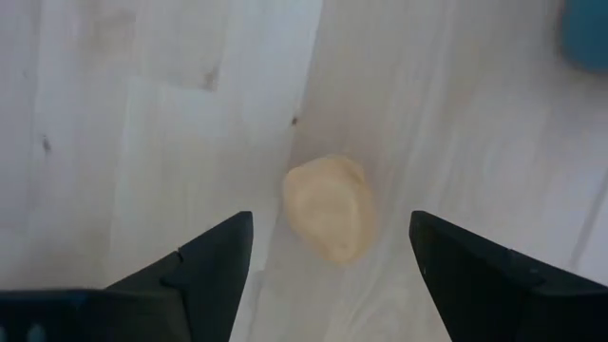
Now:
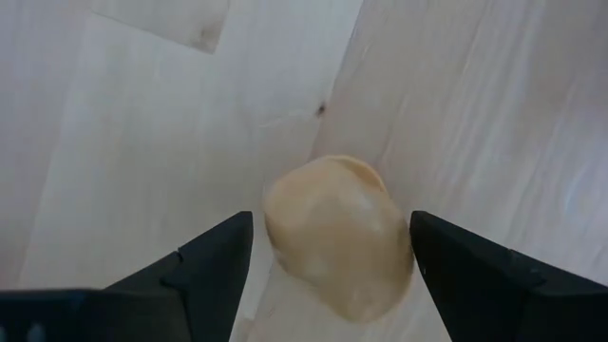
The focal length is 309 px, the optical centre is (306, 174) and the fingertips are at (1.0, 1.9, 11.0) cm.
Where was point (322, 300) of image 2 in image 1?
[315, 246]
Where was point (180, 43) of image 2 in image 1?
[193, 87]
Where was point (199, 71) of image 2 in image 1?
[208, 104]
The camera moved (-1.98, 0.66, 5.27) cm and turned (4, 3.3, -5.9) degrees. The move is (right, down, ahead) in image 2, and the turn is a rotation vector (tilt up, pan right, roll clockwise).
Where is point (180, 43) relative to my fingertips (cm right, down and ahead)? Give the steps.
In image 1: (193, 87)
Lens distortion: small
Corrected for the turn = (193, 87) rotated by (-4, -3.3, 5.9) degrees = (183, 96)
Shift in y = 96 - 43 = 53 px
Pixels from centre = 96 - 174 = -78 px
Depth = (focal length * move down - pixels from centre * move ahead) / shift = (309 * 0.66 - (-78) * 5.27) / 53 = (203.94 - (-411.06)) / 53 = 615 / 53 = 11.6 cm
Right of the camera = (x - centre x) * depth / focal length = (180 - 306) * 11.6 / 309 = -4.7 cm
Down from the camera = (y - centre y) * depth / focal length = (43 - 174) * 11.6 / 309 = -4.9 cm
From the fingertips = (right, down, depth) - fingertips = (-4.7, -4.9, 11.6) - (1.0, 1.9, 11.0) = (-5.7, -6.8, 0.6) cm
Between the fingers? no
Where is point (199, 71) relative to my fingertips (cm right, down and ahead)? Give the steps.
In image 1: (208, 104)
Lens distortion: small
Corrected for the turn = (208, 104) rotated by (-4, -3.3, 5.9) degrees = (196, 115)
Shift in y = 115 - 71 = 44 px
Pixels from centre = 115 - 174 = -59 px
Depth = (focal length * move down - pixels from centre * move ahead) / shift = (309 * 0.66 - (-59) * 5.27) / 44 = (203.94 - (-310.93)) / 44 = 514.87 / 44 = 11.7 cm
Right of the camera = (x - centre x) * depth / focal length = (199 - 306) * 11.7 / 309 = -4.1 cm
Down from the camera = (y - centre y) * depth / focal length = (71 - 174) * 11.7 / 309 = -3.9 cm
From the fingertips = (right, down, depth) - fingertips = (-4.1, -3.9, 11.7) - (1.0, 1.9, 11.0) = (-5.1, -5.8, 0.7) cm
Between the fingers? no
